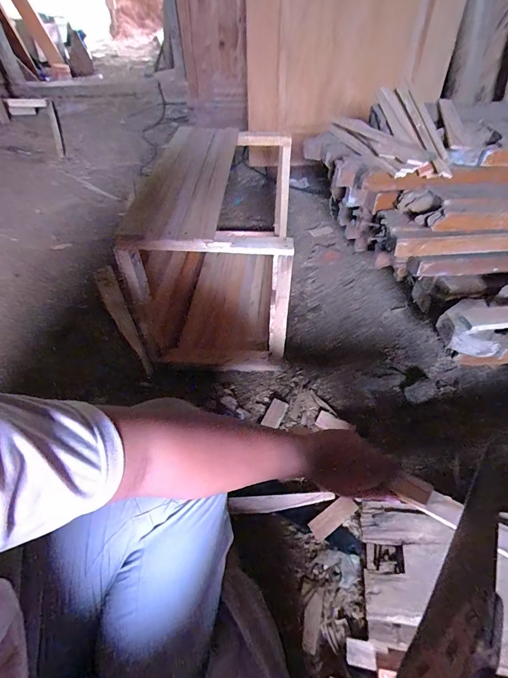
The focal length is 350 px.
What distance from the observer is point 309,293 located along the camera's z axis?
0.981m

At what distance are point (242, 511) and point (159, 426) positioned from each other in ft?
1.125

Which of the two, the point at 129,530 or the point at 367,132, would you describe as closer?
the point at 129,530

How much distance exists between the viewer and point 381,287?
0.982 metres

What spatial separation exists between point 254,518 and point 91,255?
1.755 ft

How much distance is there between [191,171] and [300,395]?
536mm

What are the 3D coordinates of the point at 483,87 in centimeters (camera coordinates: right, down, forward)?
(98.1, -107.4, 148.7)

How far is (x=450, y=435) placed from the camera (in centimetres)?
70.0

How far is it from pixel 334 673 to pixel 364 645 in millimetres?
53

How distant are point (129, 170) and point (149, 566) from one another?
163.4cm

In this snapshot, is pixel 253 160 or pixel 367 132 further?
pixel 253 160

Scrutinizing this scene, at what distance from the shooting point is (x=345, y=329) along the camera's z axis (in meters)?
0.905

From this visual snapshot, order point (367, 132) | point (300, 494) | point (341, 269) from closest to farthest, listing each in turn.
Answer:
point (300, 494), point (367, 132), point (341, 269)

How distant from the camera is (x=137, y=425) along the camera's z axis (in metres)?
0.333

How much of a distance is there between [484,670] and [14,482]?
349 millimetres

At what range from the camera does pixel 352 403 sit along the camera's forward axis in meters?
0.760

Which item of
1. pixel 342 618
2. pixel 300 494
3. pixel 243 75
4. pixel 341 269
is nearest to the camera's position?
pixel 342 618

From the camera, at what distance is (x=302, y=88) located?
3.616 feet

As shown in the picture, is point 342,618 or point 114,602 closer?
point 114,602

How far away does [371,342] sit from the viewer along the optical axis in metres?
0.873

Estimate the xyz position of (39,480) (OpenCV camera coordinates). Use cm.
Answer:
(-15.8, 10.3, 25.5)

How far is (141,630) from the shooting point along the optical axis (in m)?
0.370

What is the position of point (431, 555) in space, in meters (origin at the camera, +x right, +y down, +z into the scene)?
(0.227, 0.276, 0.445)
